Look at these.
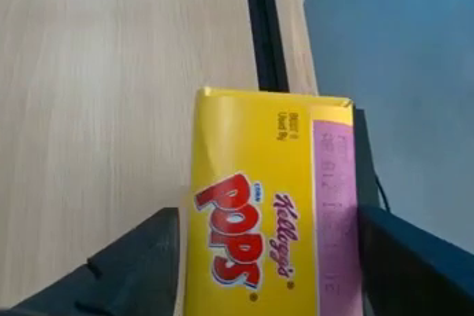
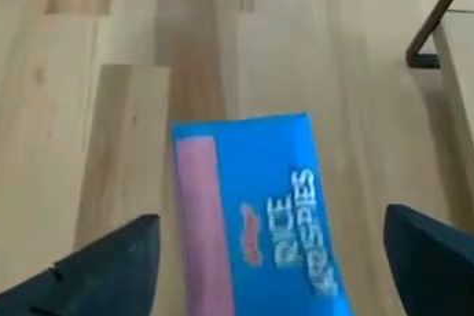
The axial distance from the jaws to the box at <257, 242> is 0.3 inches.
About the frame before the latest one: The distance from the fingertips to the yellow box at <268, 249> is 0.5 inches.
